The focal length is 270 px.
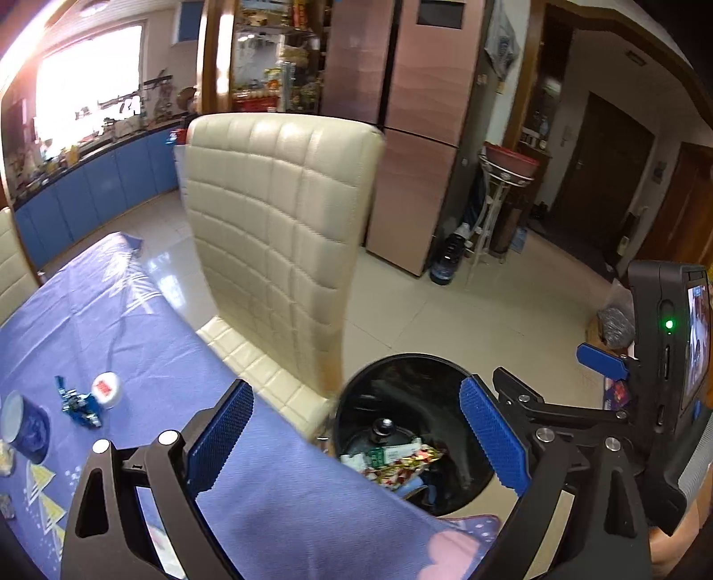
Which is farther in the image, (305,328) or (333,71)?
(333,71)

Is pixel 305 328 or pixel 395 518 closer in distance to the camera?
pixel 395 518

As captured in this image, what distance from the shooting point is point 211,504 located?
154mm

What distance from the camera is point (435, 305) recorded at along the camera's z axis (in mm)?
1468

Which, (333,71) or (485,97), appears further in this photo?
(333,71)

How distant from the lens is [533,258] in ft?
6.765

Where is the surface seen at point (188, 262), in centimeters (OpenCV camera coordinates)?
(-110.1, -26.8, 154.6)

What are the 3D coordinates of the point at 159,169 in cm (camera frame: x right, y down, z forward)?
(-209.7, -142.2, 209.7)

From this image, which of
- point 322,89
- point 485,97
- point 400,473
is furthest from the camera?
point 322,89

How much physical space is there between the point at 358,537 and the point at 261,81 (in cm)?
220.8

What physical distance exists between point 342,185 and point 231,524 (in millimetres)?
323

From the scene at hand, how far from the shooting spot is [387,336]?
1.279 meters

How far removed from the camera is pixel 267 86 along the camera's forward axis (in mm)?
1338

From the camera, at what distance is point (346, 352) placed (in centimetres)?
119.0

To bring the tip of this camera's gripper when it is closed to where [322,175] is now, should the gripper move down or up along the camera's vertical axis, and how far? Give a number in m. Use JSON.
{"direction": "up", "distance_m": 0.169}

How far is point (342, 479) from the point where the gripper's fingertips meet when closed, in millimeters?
128

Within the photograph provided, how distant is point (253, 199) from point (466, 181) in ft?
4.750

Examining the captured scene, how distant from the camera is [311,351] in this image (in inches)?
17.04

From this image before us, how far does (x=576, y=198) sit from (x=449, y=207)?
279.6 cm

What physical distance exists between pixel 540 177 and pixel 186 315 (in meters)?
3.254

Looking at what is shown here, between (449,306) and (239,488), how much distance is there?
145.1cm

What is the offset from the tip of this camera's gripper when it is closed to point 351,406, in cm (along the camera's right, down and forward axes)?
(-0.7, 10.9, 23.4)

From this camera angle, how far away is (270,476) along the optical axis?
183mm

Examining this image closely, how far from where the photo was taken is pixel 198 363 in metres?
0.249

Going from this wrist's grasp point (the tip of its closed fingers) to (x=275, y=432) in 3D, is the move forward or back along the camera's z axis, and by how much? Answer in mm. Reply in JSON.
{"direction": "forward", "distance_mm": 84}

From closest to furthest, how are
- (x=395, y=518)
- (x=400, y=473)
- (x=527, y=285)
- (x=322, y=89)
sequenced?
(x=395, y=518), (x=400, y=473), (x=322, y=89), (x=527, y=285)

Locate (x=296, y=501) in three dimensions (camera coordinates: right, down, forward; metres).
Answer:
(-0.047, 0.156, 0.171)
